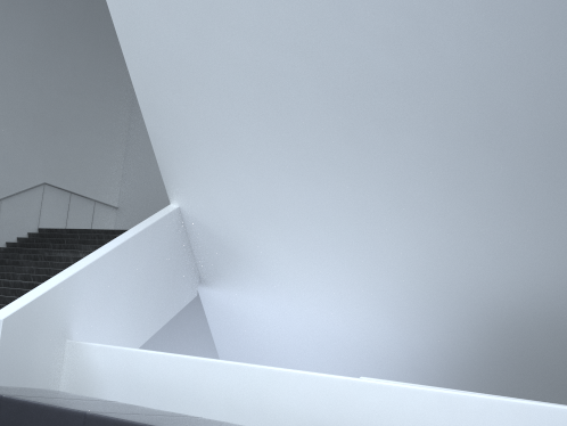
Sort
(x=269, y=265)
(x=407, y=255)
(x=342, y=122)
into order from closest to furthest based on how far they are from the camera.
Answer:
(x=342, y=122) → (x=407, y=255) → (x=269, y=265)

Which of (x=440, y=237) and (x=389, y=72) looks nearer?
(x=389, y=72)

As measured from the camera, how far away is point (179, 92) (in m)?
15.7

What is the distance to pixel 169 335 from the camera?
2515cm

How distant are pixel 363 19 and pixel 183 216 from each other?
758cm

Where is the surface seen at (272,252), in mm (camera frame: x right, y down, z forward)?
(-188, 668, 17127)

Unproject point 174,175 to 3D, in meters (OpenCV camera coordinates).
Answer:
(-1.91, -0.65, 17.65)

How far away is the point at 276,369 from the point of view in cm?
1190

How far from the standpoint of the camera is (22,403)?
345 inches

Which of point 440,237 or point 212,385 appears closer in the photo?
point 212,385

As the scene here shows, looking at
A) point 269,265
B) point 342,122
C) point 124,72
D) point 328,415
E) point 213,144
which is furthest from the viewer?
point 124,72

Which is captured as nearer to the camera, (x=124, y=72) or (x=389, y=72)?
(x=389, y=72)

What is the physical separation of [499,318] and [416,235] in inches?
63.7

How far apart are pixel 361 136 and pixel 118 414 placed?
6.06 meters

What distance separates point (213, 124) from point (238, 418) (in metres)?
5.23

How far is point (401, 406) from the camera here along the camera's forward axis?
10774 millimetres

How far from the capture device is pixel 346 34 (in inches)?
480

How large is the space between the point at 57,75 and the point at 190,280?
787 centimetres

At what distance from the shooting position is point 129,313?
1649 cm

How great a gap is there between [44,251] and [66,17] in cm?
647

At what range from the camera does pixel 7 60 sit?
74.3 feet

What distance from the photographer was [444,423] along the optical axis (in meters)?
10.4

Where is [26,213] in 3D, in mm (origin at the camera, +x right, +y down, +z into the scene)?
(-6055, 14, 23562)
